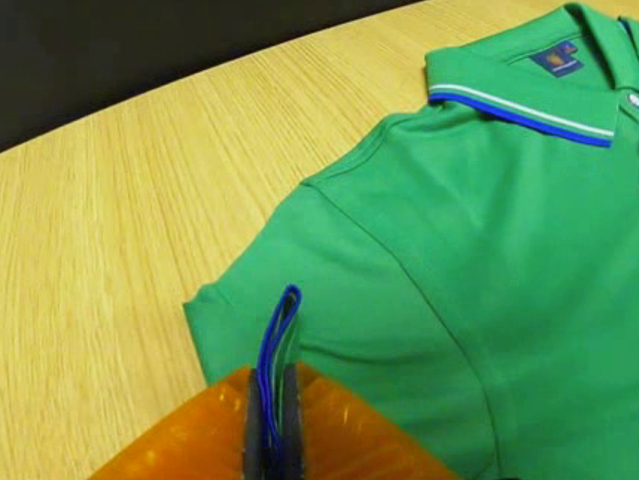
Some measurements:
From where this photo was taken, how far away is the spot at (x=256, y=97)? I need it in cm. Approximately 26.6 cm.
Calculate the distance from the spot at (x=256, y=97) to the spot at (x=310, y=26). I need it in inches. Approximately 4.0 in.
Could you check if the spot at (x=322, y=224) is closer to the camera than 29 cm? Yes.
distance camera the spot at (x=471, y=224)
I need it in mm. Approximately 181 mm.
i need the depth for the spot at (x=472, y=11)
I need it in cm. Approximately 30.5 cm.
